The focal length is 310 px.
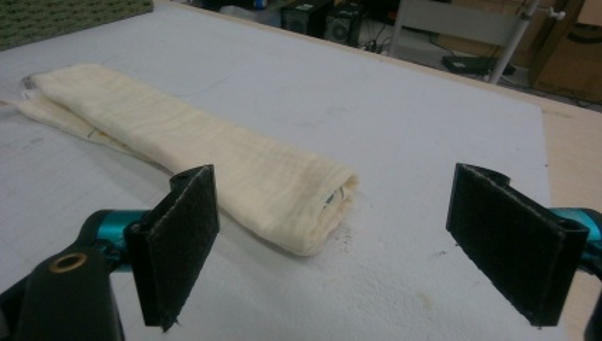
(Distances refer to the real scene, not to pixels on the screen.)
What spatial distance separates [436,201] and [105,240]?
218 mm

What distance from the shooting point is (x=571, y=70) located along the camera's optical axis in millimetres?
1793

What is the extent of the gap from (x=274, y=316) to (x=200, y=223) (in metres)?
0.097

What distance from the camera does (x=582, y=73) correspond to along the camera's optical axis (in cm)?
178.0

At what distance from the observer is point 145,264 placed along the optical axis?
6.3 cm

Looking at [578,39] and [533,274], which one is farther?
[578,39]

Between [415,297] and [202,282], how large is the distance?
0.393 ft

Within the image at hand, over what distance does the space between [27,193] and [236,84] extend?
20.8 centimetres

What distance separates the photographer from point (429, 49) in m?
2.360

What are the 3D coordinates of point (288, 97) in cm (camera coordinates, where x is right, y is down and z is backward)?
(-1.3, -7.8, -33.1)

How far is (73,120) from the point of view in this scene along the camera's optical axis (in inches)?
10.44

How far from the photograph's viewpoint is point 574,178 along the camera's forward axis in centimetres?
27.2

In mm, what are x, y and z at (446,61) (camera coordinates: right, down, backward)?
(1000, -741, -2106)

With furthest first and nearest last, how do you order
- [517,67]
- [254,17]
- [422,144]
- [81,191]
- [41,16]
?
1. [254,17]
2. [517,67]
3. [41,16]
4. [422,144]
5. [81,191]

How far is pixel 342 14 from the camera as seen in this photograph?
166.7 cm

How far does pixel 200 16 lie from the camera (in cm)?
51.1

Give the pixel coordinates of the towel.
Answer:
[215,171]

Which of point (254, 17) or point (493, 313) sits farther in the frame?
point (254, 17)
